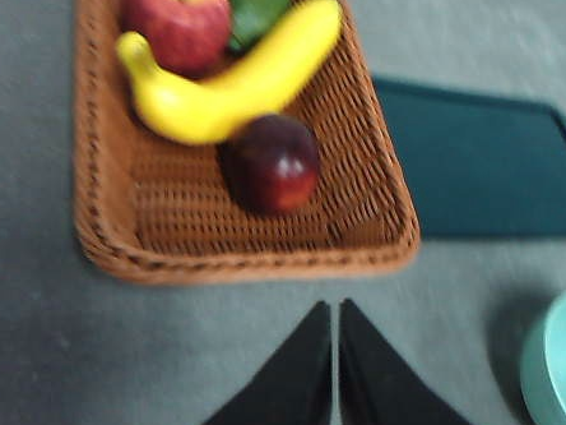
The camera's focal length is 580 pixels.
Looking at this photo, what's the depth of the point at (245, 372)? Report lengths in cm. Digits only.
34
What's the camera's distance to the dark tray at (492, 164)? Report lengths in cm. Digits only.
51
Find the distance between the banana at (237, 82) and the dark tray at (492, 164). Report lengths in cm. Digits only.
26
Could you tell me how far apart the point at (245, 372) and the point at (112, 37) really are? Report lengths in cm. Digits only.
22
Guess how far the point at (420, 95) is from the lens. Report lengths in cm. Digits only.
52
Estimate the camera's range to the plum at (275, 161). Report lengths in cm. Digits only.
34
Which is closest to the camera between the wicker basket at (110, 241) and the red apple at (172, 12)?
wicker basket
